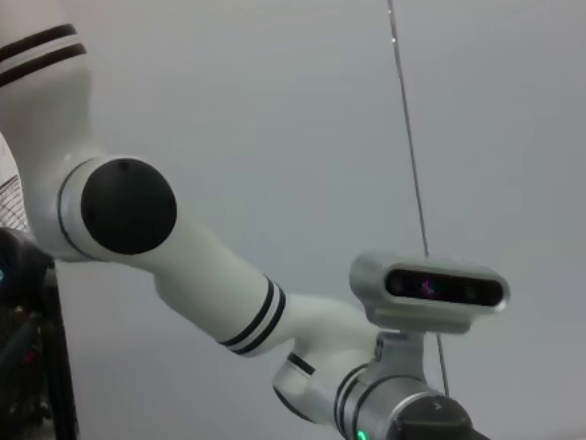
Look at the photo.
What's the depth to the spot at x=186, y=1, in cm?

About 86.6 cm

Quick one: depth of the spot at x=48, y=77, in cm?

About 51.3 cm

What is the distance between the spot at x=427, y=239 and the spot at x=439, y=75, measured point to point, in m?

About 0.180 m

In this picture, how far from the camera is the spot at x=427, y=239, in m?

About 0.875 m

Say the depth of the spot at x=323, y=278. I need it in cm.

About 88.0 cm

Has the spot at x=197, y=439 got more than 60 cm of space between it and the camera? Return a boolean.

True

